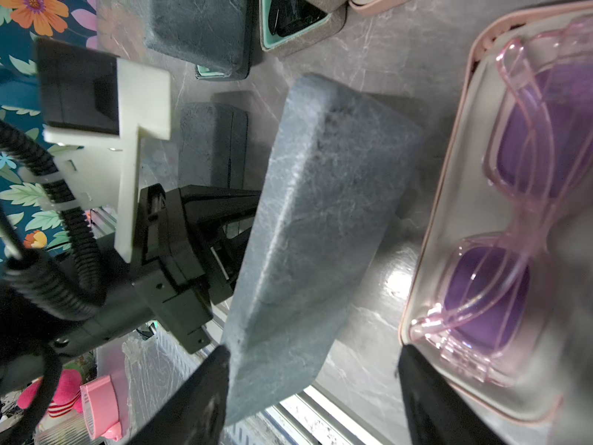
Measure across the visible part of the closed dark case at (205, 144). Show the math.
Actual span ≈ 7.0 cm
Opposite edges: (177, 143), (247, 146)
Span in the image = sqrt((247 - 177)^2 + (146 - 143)^2) = 70 px
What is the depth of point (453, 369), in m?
0.127
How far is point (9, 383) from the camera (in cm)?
11.3
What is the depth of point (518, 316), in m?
0.113
